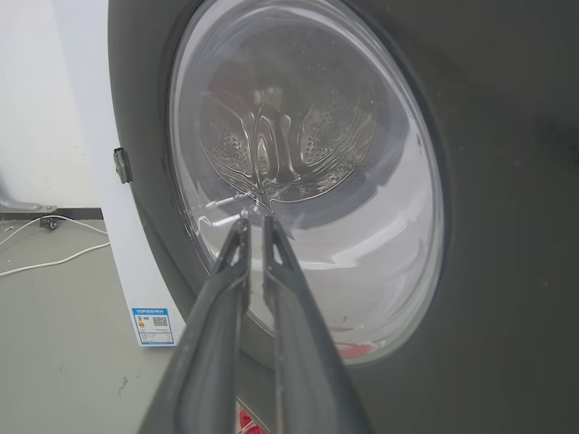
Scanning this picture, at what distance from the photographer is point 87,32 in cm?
32.2

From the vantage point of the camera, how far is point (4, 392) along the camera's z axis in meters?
0.529

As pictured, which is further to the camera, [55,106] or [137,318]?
[55,106]

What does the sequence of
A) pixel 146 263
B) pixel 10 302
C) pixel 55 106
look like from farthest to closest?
pixel 55 106, pixel 10 302, pixel 146 263

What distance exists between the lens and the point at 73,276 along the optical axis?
32.37 inches

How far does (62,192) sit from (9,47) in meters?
0.487

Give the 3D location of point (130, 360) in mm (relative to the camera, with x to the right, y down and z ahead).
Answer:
(-346, 314, 617)

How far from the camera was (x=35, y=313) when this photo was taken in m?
0.701

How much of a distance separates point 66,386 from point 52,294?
319 millimetres

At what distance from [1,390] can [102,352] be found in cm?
19.8

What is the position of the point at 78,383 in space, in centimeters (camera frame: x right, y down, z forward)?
(-43.2, 34.3, 56.5)

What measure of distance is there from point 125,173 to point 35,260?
79.0cm

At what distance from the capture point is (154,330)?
59.1 centimetres

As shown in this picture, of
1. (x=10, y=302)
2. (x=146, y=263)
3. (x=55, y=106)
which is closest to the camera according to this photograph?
(x=146, y=263)

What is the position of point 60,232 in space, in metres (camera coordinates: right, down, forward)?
(-0.842, 0.060, 1.006)

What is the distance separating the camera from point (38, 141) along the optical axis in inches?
35.62

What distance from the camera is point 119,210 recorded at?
0.445 m

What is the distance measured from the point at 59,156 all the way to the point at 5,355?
25.63 inches

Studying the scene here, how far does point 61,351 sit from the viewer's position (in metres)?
0.620

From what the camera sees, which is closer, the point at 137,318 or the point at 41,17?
the point at 137,318

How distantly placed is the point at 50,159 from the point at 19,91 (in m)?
0.230

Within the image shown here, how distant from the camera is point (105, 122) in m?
0.373
